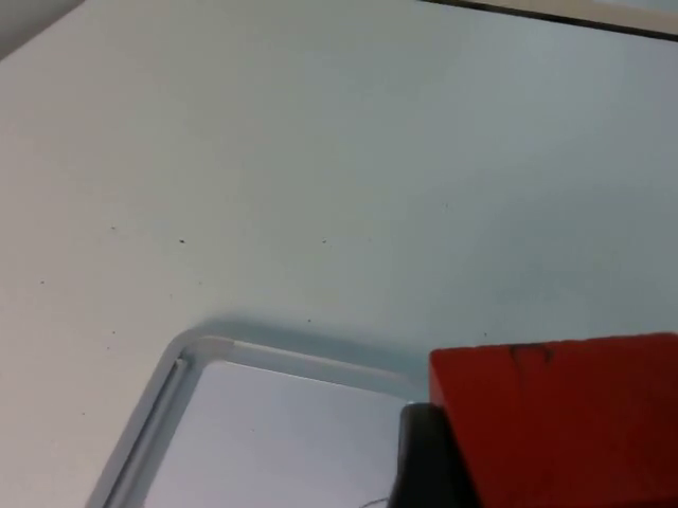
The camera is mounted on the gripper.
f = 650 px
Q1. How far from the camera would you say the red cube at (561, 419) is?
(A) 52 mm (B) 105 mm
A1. B

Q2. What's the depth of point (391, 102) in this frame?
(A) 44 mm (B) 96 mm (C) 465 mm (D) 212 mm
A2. C

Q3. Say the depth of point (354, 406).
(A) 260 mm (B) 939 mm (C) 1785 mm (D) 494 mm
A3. A

